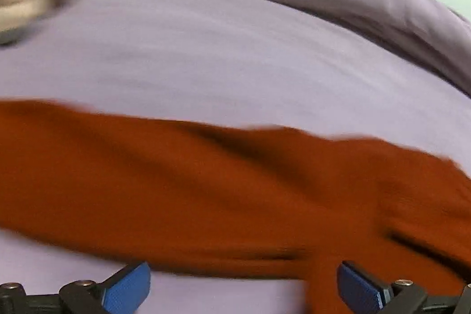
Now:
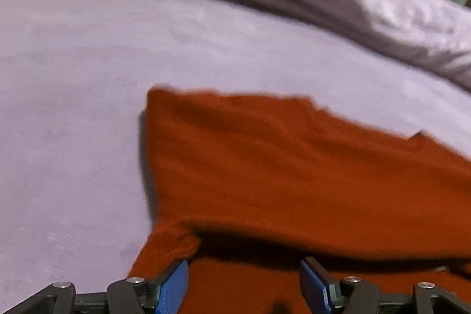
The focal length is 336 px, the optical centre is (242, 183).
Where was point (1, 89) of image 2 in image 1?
[179, 93]
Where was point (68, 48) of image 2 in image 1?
[240, 63]
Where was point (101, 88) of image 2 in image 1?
[287, 118]
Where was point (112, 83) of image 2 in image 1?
[295, 115]
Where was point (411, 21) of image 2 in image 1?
out of view
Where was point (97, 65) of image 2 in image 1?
[275, 89]
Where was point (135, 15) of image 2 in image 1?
[292, 39]
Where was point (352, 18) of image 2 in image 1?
out of view
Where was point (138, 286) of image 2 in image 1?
on the gripper
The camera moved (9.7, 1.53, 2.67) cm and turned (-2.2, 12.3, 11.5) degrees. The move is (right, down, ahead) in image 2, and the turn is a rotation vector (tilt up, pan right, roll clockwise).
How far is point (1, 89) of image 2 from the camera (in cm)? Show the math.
Same point in image 1: (179, 93)
Lens distortion: too large to triangulate
Estimated depth: about 25.9 cm
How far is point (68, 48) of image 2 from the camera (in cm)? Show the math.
Same point in image 1: (240, 63)
Lens distortion: too large to triangulate
Estimated depth: about 34.5 cm
